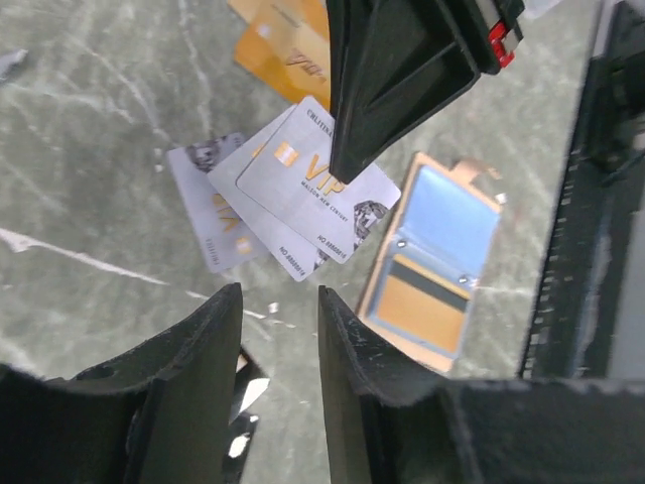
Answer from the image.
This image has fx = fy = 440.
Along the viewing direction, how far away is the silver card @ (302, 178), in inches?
9.0
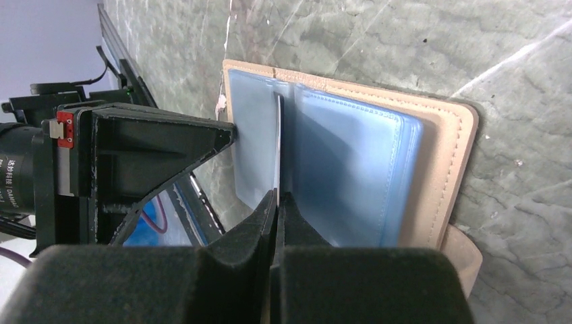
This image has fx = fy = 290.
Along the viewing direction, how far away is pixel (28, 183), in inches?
6.6
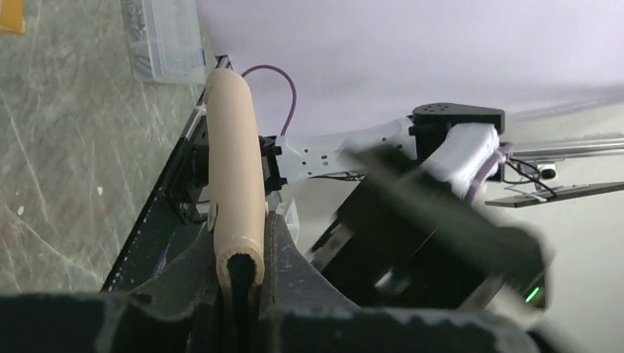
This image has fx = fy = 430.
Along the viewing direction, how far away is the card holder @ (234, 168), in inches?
4.5
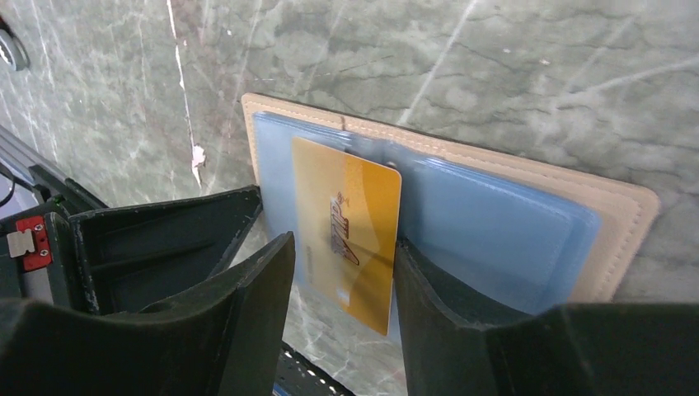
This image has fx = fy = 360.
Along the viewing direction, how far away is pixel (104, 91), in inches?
10.1
